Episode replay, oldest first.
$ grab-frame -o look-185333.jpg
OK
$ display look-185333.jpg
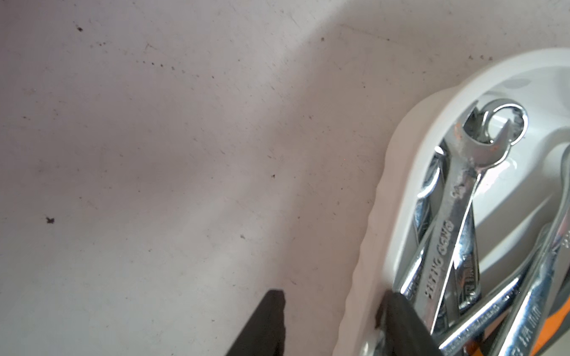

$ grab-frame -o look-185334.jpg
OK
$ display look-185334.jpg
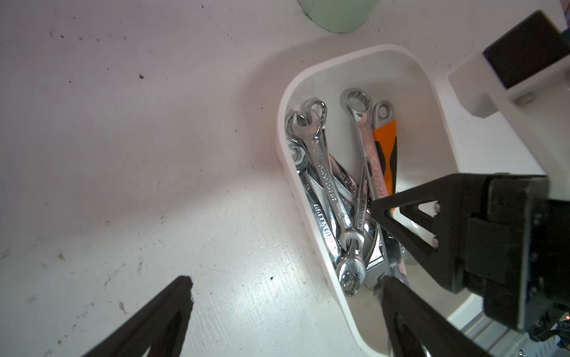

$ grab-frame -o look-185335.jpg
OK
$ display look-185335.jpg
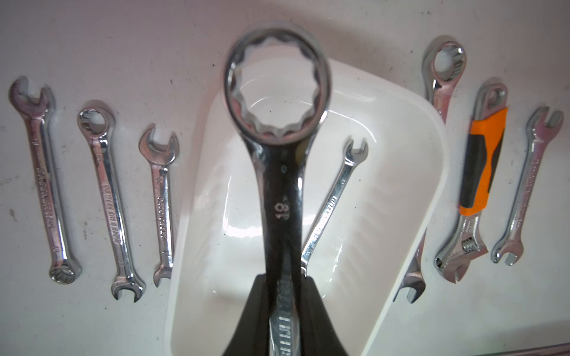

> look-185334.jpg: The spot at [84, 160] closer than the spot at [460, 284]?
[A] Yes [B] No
B
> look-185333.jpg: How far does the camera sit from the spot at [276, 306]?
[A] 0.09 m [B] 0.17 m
A
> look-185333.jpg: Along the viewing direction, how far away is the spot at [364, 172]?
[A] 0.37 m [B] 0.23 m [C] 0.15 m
C
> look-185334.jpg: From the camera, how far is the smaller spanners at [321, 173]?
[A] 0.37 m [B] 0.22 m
B
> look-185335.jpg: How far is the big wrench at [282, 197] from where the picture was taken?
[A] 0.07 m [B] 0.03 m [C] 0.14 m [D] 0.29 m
A
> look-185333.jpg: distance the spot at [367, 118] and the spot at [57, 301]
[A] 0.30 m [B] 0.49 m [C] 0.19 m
C
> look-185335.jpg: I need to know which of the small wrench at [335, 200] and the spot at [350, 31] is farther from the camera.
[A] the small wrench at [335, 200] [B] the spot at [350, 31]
A
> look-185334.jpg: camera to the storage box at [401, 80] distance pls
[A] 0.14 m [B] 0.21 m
B
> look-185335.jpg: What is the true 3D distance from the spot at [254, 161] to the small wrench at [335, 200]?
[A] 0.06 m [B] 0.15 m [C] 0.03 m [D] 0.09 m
B
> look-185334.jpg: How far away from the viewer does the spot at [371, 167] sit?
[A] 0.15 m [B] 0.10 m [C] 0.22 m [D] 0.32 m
C
